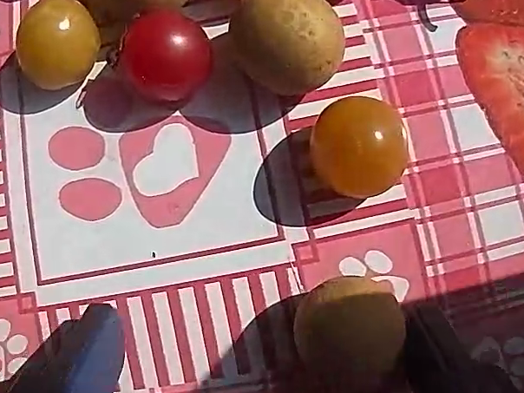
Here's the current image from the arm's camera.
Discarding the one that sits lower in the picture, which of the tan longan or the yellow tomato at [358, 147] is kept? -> The yellow tomato.
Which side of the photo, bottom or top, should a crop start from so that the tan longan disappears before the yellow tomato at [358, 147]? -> Bottom.
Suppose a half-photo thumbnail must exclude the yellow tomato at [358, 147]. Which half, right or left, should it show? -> Left.
